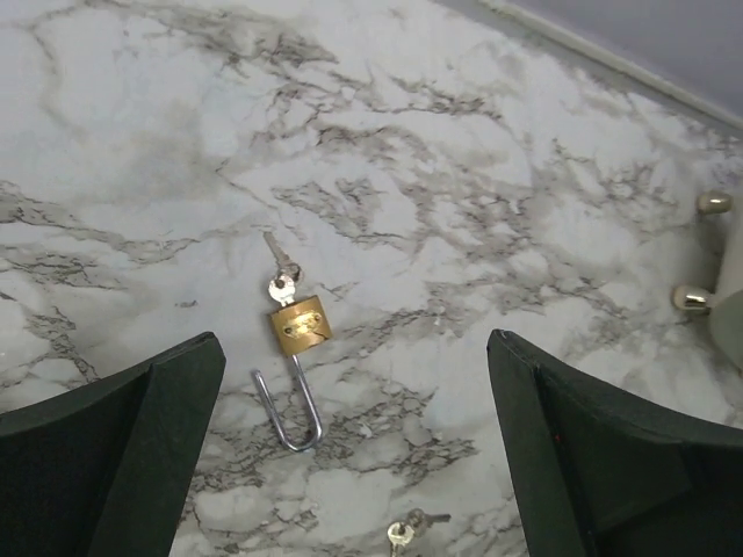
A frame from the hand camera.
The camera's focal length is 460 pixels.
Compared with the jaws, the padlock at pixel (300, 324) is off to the left.
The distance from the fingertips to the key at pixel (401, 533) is 19.0 cm.
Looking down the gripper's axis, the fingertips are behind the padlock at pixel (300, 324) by 6.1 cm.
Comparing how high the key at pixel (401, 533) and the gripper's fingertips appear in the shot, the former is lower.
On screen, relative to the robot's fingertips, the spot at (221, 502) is lower.
